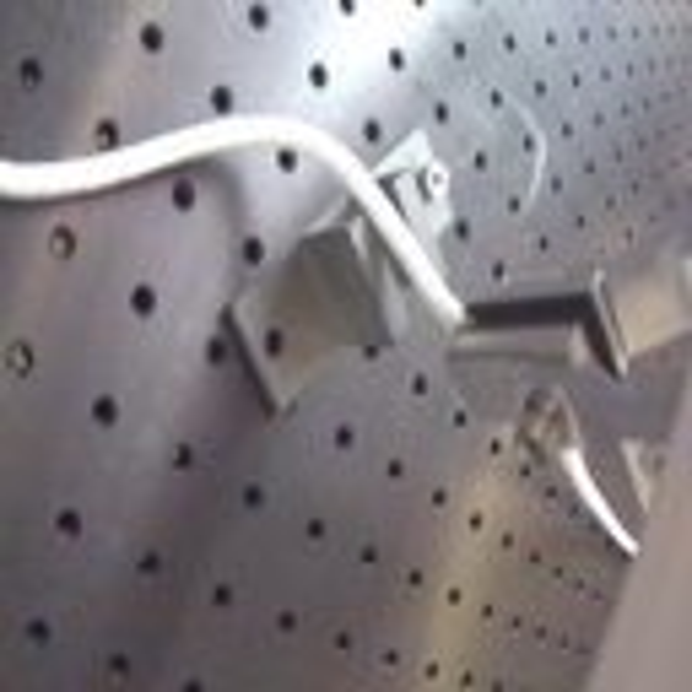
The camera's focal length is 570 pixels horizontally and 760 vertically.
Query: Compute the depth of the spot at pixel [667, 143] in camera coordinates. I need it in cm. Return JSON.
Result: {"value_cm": 33.3}
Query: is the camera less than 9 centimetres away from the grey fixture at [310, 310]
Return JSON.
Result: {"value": false}
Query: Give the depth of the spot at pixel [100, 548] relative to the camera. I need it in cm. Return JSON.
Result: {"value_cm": 14.1}
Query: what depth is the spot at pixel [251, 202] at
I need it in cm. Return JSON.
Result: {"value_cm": 16.4}
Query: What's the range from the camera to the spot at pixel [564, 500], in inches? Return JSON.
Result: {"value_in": 10.6}
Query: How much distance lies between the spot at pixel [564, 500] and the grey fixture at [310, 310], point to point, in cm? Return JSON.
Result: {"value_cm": 16.8}
